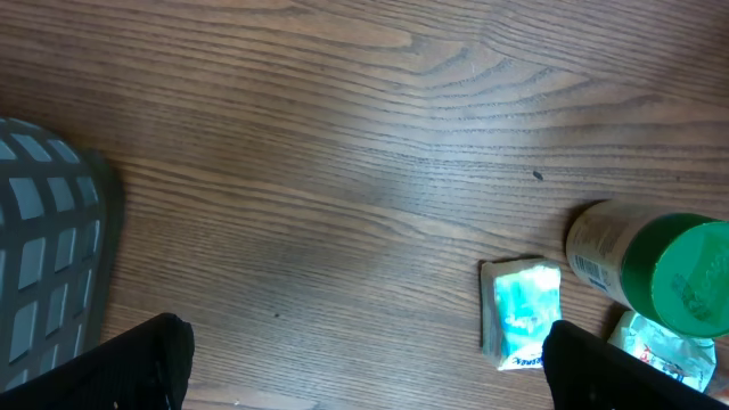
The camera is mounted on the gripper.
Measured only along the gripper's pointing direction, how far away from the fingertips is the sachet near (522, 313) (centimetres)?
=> I'd say 12.2 cm.
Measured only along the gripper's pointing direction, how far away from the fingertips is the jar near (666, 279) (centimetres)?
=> I'd say 8.7 cm.
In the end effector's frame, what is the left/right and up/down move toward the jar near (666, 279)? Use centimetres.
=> In the end effector's frame, pointing the fingers straight at the jar near (666, 279) calls for a shift of 16.0 cm right and 4.8 cm down.
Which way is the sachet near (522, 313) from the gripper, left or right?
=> From what I can see, right.
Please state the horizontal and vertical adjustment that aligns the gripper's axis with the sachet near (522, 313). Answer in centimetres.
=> Move the gripper 10.7 cm right and 10.3 cm down.
